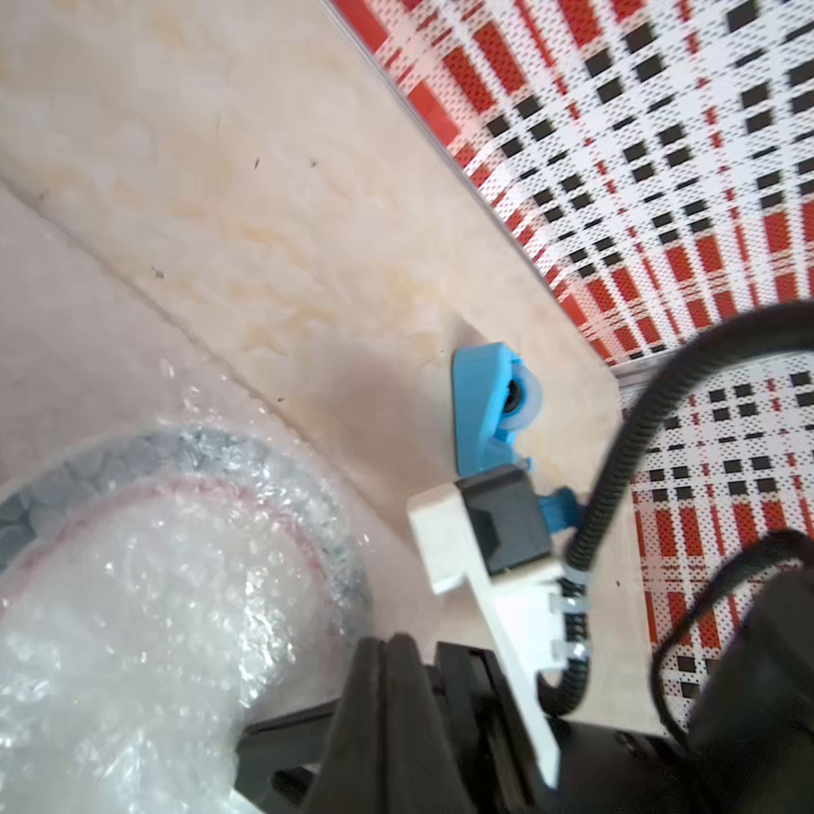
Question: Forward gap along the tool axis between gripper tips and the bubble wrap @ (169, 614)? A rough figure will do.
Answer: ~6 cm.

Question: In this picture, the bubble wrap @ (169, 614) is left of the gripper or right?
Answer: Left.

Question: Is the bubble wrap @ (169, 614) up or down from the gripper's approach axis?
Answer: Down.

